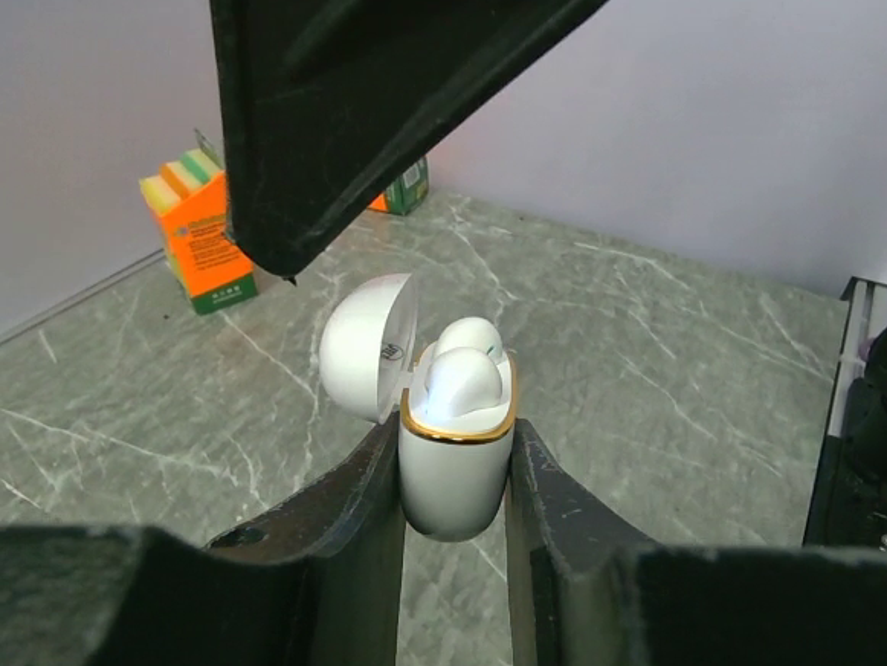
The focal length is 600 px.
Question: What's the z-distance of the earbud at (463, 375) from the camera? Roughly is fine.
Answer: 12 centimetres

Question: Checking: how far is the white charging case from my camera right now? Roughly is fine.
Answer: 11 centimetres

